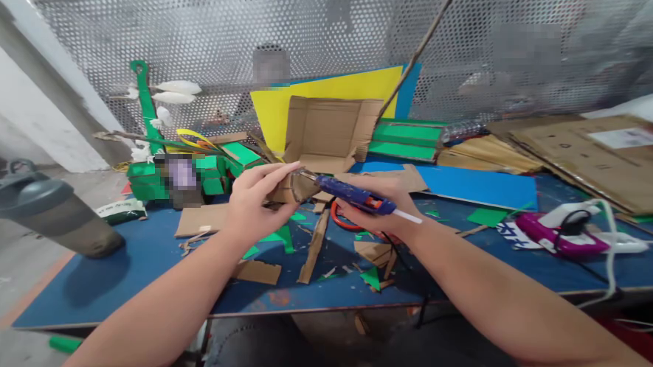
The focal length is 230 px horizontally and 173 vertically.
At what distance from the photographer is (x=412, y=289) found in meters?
0.344

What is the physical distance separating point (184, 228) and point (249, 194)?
0.260m

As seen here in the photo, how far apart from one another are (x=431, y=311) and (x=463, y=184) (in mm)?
373

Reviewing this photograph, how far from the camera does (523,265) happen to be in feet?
1.373

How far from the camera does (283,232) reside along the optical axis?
43.5 cm

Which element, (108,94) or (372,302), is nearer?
(372,302)

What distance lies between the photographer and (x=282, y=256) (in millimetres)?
382

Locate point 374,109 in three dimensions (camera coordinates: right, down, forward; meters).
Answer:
(0.105, -0.236, 0.624)

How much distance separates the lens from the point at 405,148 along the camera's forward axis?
2.133ft

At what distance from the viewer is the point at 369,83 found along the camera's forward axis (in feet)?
2.128

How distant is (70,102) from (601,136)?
3.109m

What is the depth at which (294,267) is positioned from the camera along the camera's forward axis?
0.360m

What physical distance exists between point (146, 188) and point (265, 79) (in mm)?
1036

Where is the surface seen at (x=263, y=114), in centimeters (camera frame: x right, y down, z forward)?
(-17.9, -24.4, 63.2)

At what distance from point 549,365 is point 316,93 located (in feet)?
2.390

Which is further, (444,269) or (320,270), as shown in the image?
(320,270)

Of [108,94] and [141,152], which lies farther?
[108,94]

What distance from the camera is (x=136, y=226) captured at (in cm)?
43.3

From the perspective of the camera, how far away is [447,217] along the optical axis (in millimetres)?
500

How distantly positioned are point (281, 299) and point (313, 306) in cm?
4.7

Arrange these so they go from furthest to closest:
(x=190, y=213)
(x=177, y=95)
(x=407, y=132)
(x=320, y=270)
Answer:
(x=407, y=132)
(x=177, y=95)
(x=190, y=213)
(x=320, y=270)

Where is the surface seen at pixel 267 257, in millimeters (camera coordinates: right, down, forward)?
(-105, 172, 376)

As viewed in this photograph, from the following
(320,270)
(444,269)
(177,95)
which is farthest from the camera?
(177,95)
